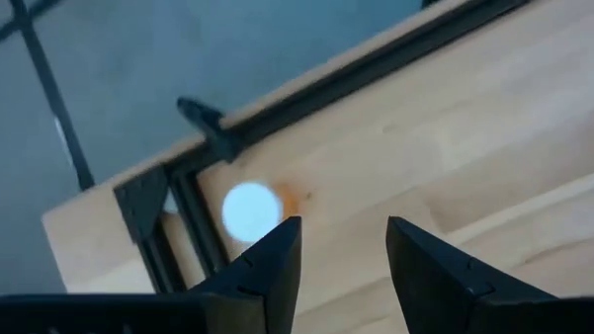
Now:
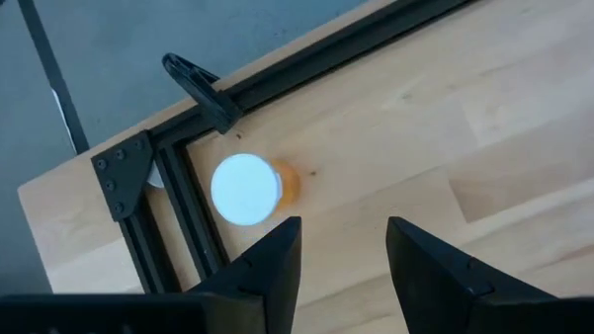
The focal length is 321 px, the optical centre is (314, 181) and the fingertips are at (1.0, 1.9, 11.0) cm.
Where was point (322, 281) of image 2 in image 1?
[321, 289]
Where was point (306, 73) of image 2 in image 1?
[302, 110]
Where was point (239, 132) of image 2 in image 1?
[243, 162]
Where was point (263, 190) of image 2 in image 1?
[266, 213]
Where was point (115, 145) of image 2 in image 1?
[134, 176]
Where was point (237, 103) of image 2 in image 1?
[242, 137]
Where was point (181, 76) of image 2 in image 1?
[193, 117]
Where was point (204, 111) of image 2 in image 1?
[211, 144]
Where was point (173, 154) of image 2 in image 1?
[186, 183]
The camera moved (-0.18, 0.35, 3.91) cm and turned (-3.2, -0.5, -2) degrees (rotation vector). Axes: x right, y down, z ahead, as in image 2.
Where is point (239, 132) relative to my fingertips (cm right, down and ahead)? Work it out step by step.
Same point in image 1: (243, 162)
Lens distortion: small
With the camera's turn undone = (243, 162) rotated by (3.2, 0.5, 2) degrees = (247, 142)
Parallax in y = 142 - 132 = 10 px
Pixels from centre = 142 - 181 = -39 px
Depth = (focal length * move down - pixels from centre * move ahead) / parallax = (321 * 0.35 - (-39) * 3.91) / 10 = (112.35 - (-152.49)) / 10 = 264.84 / 10 = 26.5 cm
Right of the camera = (x - centre x) * depth / focal length = (239 - 314) * 26.5 / 321 = -6.2 cm
Down from the camera = (y - centre y) * depth / focal length = (132 - 181) * 26.5 / 321 = -4.0 cm
Offset = (right, down, depth) - fingertips = (-6.2, -4.0, 26.5) - (1.0, 1.9, 11.0) = (-7.2, -5.9, 15.5) cm
Would the fingertips close on that exact spot? no
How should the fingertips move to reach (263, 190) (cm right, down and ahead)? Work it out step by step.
Same point in image 1: (266, 213)
Lens distortion: small
With the camera's turn undone = (266, 213) rotated by (3.2, 0.5, 2) degrees = (268, 193)
Parallax in x = 268 - 263 = 5 px, too small to triangulate
Depth ~ 19.8 cm
Right of the camera = (x - centre x) * depth / focal length = (263 - 314) * 19.8 / 321 = -3.1 cm
Down from the camera = (y - centre y) * depth / focal length = (190 - 181) * 19.8 / 321 = 0.6 cm
Offset = (right, down, depth) - fingertips = (-3.1, 0.6, 19.8) - (1.0, 1.9, 11.0) = (-4.1, -1.3, 8.8) cm
Would the fingertips close on that exact spot? no
